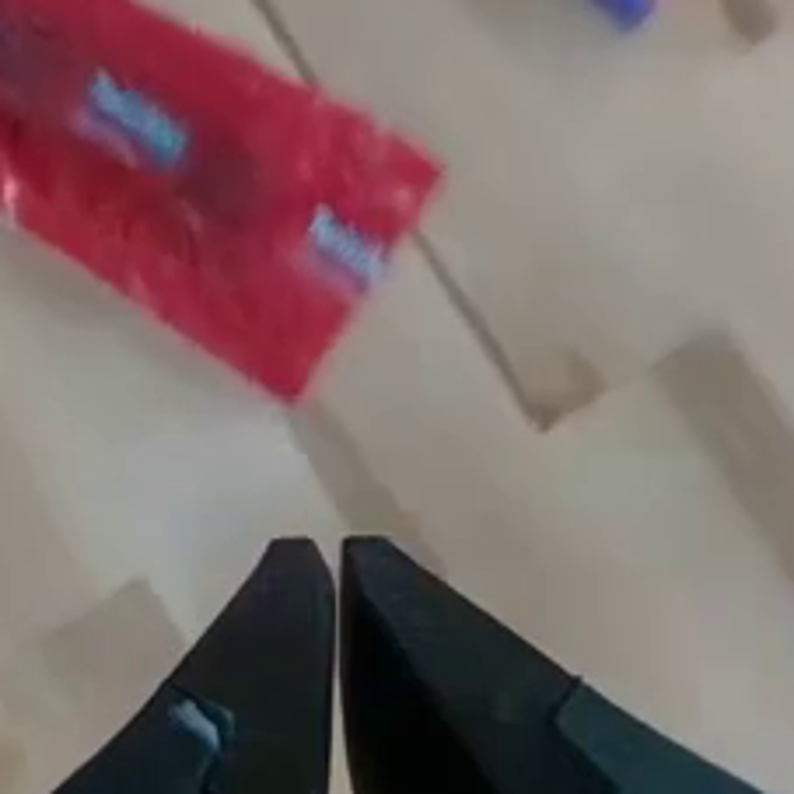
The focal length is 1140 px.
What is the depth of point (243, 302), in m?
0.243
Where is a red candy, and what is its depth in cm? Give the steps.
Pixel: (232, 197)
Opposite edges: (90, 268), (232, 52)
Apparent size = √((232 − 90)² + (268 − 52)²) = 258 px
True size ≈ 5.6 cm
Distance from the camera = focal length × true size / apparent size = 1140 × 5.6 / 258 = 24.7 cm
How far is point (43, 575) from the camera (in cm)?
25.1
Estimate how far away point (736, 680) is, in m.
0.227
